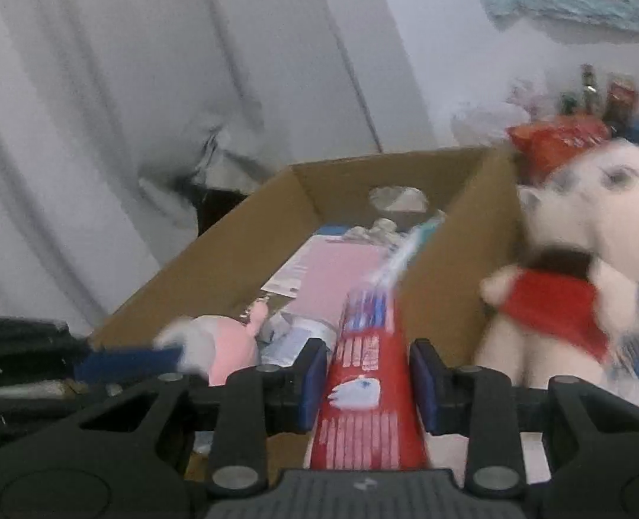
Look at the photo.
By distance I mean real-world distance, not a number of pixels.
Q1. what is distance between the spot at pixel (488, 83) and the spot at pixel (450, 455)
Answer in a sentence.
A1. The real-world distance between the spot at pixel (488, 83) and the spot at pixel (450, 455) is approximately 156 cm.

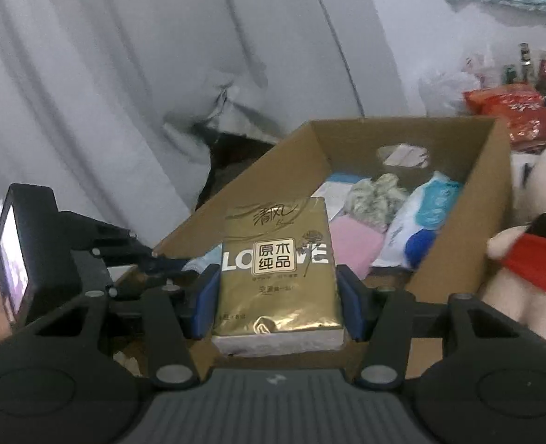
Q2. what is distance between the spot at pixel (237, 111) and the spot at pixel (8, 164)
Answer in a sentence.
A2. The real-world distance between the spot at pixel (237, 111) and the spot at pixel (8, 164) is approximately 103 cm.

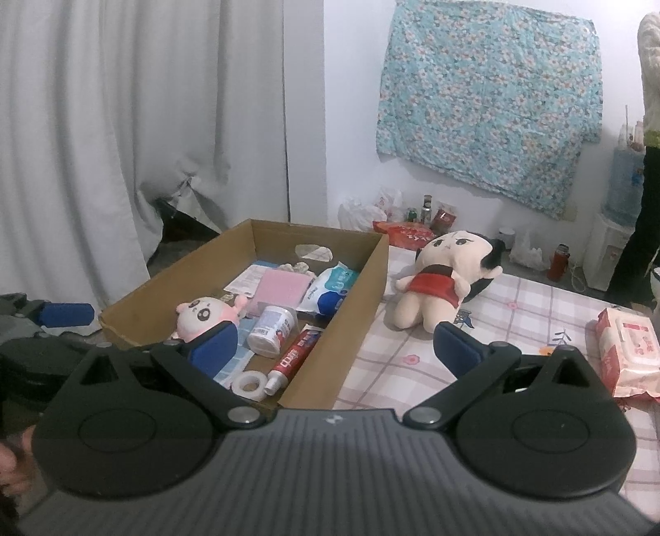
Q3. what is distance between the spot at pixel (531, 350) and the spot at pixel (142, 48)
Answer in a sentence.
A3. The real-world distance between the spot at pixel (531, 350) and the spot at pixel (142, 48) is approximately 160 cm.

